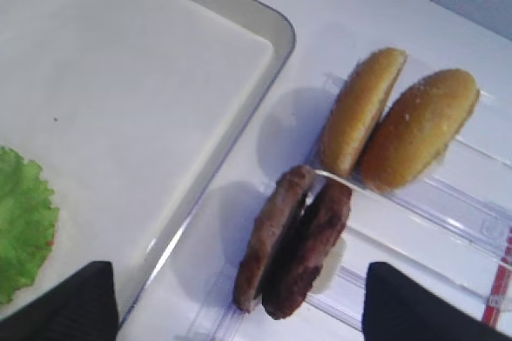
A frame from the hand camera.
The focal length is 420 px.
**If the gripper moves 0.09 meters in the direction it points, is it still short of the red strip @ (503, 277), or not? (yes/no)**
yes

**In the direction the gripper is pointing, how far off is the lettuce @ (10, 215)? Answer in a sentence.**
The remaining forward travel before the fingers are even with the lettuce @ (10, 215) is 141 millimeters.

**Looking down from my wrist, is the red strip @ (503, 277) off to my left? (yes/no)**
no

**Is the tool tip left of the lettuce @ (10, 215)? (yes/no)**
no

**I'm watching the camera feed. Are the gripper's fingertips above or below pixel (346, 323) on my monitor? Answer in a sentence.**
In the picture, the gripper's fingertips are above pixel (346, 323).

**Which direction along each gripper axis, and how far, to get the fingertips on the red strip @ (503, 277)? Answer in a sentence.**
Measured from the fingertips in the gripper's frame, the red strip @ (503, 277) lies 193 millimeters right, 105 millimeters down and 166 millimeters forward.

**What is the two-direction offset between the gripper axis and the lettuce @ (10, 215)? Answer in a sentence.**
Aligning the claw with the lettuce @ (10, 215) in the tool frame takes 145 millimeters left and 42 millimeters down.

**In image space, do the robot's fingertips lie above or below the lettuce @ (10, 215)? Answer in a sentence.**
The robot's fingertips appear below the lettuce @ (10, 215) in the 2D image.

